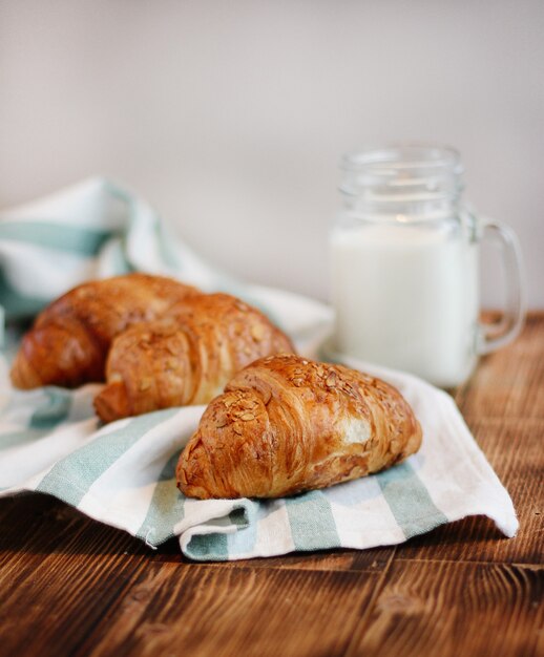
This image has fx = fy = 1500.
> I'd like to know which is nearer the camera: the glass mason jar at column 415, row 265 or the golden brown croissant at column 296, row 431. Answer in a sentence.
It looks like the golden brown croissant is nearer.
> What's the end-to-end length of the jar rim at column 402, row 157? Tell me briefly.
Looks like 7.0 centimetres.
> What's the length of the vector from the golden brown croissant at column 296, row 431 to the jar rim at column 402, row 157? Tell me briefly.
Approximately 27.6 centimetres.
